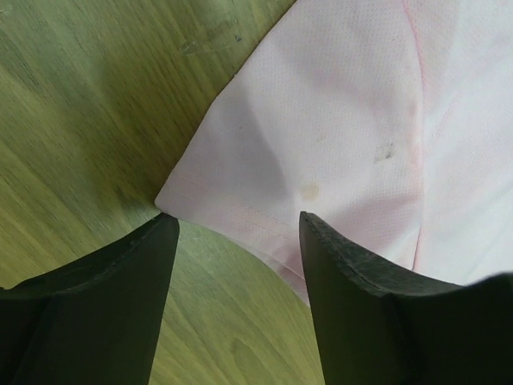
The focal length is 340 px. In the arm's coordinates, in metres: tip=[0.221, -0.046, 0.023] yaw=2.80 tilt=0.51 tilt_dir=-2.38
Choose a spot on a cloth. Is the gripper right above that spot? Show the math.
Cloth: at (371, 116)
Where the gripper would land: (231, 205)
Error right in the image ~ 0.068 m
Error up in the image ~ 0.040 m
Image right, in the arm's axes = (cos(yaw), sin(yaw)) = (cos(2.80), sin(2.80)) = (-0.942, 0.335)
Image up, in the arm's axes = (-sin(yaw), cos(yaw)) = (-0.335, -0.942)
Move = error right * image right + error up * image up = 0.068 * (-0.942, 0.335) + 0.040 * (-0.335, -0.942) = (-0.077, -0.015) m
Goal = tip + move = (0.221, -0.046) + (-0.077, -0.015) = (0.144, -0.061) m
Distance to move = sqrt((-0.077)**2 + (-0.015)**2) = 0.078 m
Lined up (within 0.02 m)? 0.078 >= 0.02, so no
